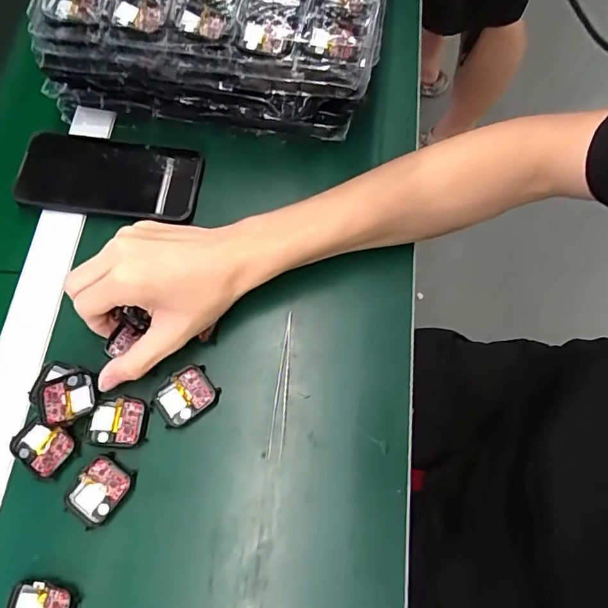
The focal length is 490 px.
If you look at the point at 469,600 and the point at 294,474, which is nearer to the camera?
the point at 294,474

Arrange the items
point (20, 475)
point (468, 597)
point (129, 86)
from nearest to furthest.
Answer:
point (20, 475), point (129, 86), point (468, 597)

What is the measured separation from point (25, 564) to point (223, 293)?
0.770 ft

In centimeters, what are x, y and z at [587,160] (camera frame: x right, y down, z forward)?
(20.5, -10.4, 35.8)

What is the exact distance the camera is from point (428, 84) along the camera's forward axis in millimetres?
1302

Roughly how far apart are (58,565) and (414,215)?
36.6cm

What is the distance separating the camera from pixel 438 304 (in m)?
0.59

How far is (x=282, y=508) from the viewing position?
36.1cm

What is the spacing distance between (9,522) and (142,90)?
1.180 ft

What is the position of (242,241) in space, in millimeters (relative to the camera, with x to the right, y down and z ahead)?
(-47, -48, 377)

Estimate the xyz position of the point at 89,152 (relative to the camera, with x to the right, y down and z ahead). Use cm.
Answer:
(-20.6, -14.5, 47.3)

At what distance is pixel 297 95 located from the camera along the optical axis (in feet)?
1.35

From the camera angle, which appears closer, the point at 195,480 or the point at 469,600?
the point at 195,480

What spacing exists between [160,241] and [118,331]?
8.6 cm

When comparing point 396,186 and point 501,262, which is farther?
point 501,262

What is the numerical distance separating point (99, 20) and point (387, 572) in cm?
47.9

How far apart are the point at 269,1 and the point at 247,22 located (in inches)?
1.06

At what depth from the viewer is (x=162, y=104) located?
1.470 ft

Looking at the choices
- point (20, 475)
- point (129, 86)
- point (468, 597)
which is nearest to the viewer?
point (20, 475)

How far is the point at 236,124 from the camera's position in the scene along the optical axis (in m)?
0.46

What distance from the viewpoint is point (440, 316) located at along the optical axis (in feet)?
1.95

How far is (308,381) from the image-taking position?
394 millimetres

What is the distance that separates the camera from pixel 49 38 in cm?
41.0
